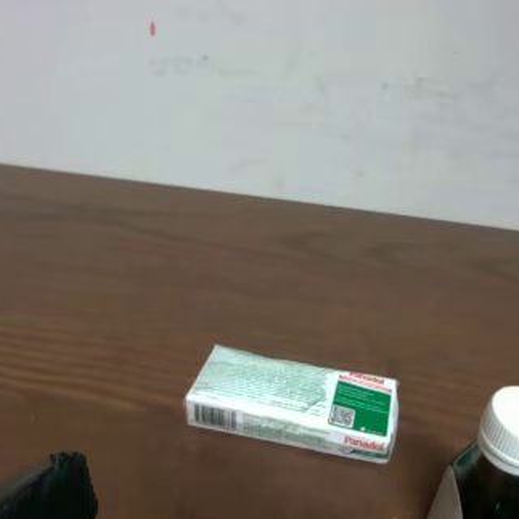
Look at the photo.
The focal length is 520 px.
1. How far does the green-and-white box seen at (x=277, y=400) extend at its longest in inches? Tell me briefly.
4.8 inches.
2. gripper aperture needed for the green-and-white box seen at (x=277, y=400) in inches? Tell me briefly.
The green-and-white box seen at (x=277, y=400): about 1.9 inches.
3. Could you estimate how far the green-and-white box seen at (x=277, y=400) is from the camera in inches? Tell me briefly.
12.0 inches, roughly.
